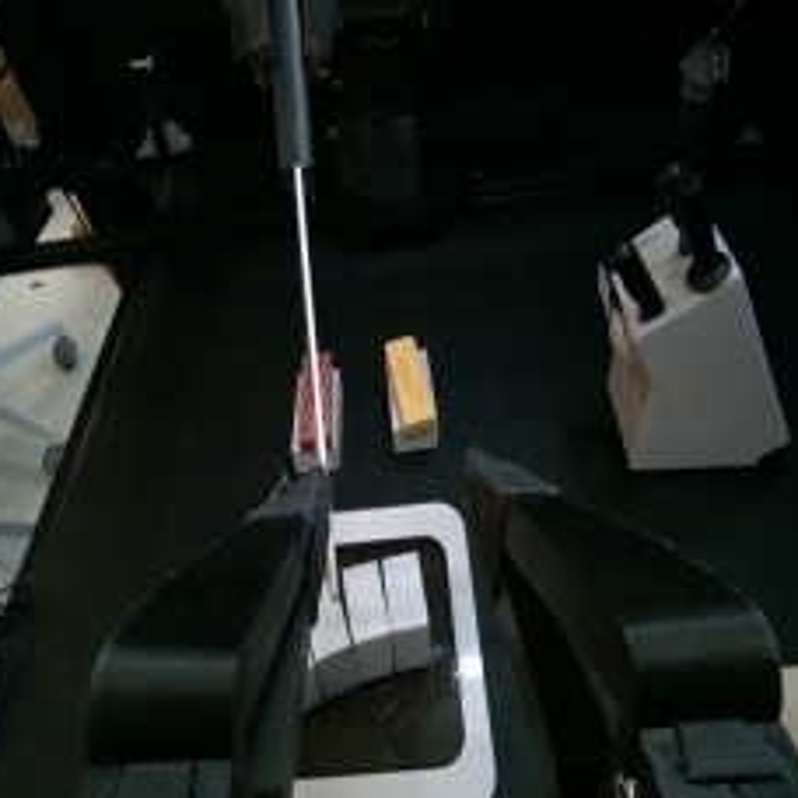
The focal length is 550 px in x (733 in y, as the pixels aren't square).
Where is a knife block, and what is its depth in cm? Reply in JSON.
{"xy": [691, 386], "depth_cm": 34.2}
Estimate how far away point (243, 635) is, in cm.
7.9
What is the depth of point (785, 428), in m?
0.360
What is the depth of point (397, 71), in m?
0.530
